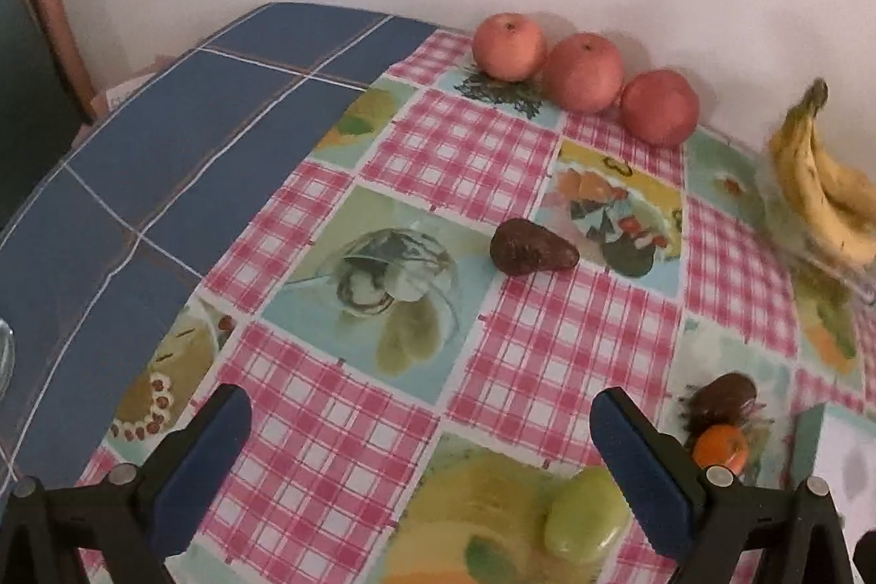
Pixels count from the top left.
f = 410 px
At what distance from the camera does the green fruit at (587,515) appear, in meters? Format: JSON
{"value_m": 0.147}
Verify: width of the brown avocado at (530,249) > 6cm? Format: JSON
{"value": false}
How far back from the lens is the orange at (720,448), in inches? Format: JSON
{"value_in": 6.4}
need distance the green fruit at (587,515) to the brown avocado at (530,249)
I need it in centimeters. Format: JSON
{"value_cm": 14.5}
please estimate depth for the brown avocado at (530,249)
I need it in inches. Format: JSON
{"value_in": 8.9}
